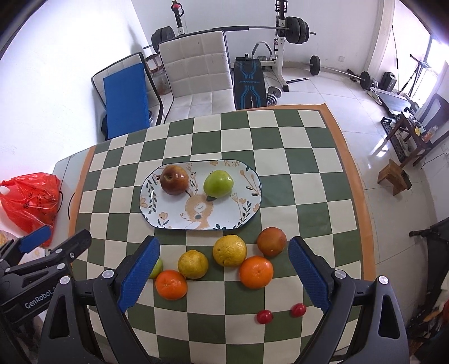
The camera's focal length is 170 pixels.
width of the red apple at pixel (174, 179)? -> 0.062 m
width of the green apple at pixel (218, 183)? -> 0.061 m
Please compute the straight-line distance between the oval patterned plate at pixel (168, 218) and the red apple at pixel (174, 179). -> 0.089 m
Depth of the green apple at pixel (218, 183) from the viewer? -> 0.333 m
